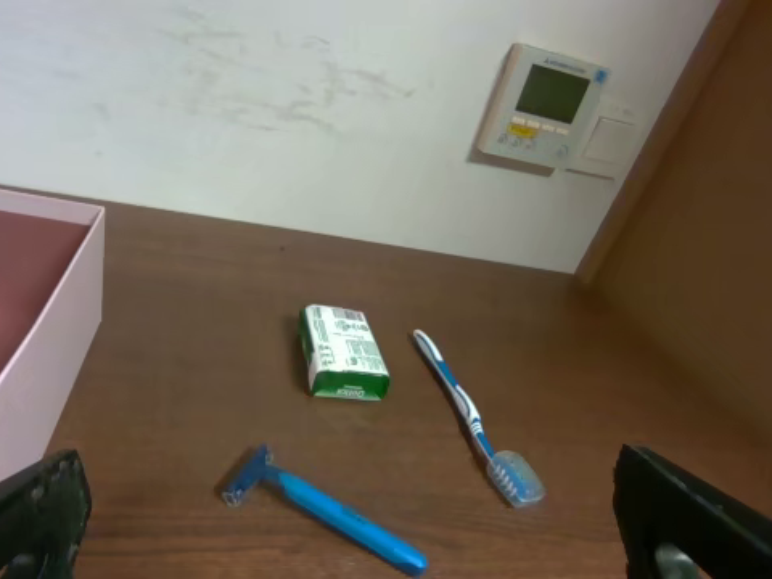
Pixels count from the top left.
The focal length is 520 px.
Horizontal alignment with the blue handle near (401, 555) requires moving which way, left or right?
right
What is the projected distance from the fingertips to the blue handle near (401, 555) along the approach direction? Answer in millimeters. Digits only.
120
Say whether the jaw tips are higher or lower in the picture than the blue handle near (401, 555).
higher
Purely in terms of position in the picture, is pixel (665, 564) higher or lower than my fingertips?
lower
